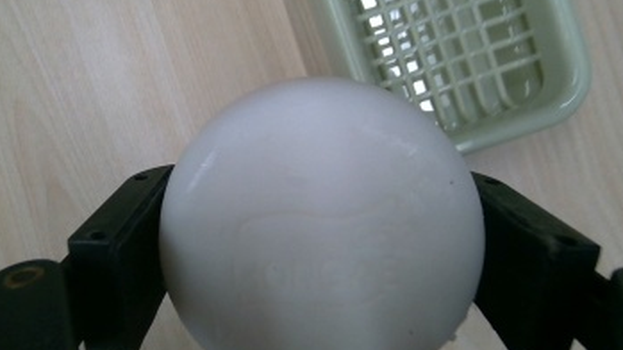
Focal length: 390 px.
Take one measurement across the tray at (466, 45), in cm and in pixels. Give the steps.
Actual size ≈ 9.4 cm
Opposite edges: (327, 49), (584, 49)
Size in the image = 584 − 327 = 257 px
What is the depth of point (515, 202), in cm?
7.7
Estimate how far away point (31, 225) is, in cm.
19.2
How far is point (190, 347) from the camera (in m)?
0.190
